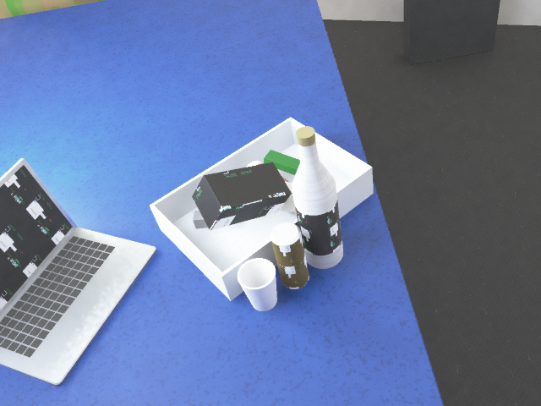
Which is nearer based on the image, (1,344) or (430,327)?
(1,344)

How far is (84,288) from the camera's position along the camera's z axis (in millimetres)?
1102

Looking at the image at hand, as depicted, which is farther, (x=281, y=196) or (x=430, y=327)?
(x=430, y=327)

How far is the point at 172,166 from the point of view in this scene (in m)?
1.343

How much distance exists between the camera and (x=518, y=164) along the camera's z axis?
2.417m

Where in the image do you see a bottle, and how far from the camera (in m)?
(316, 205), 0.929 m

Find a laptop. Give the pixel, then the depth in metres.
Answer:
(33, 278), 1.144 metres

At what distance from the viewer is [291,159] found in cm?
119.6

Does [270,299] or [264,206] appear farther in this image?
[264,206]

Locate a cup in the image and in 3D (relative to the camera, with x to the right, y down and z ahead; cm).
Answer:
[258, 277], at (-2.2, 13.7, 101.5)

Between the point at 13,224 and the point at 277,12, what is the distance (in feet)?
3.621

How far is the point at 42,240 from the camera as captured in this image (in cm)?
115.9

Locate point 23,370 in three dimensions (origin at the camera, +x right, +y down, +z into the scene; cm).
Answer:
(-43.1, 29.2, 99.5)

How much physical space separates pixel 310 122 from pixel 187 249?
48.6 cm

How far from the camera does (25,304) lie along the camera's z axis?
109.9 cm

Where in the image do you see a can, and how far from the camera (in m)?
[290, 255], 0.956 m

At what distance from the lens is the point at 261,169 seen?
1091mm

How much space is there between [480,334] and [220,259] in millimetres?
1185

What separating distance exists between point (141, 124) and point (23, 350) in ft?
2.193

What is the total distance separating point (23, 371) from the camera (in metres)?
0.994

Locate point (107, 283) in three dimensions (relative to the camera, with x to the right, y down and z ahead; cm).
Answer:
(-31.6, 15.7, 110.1)
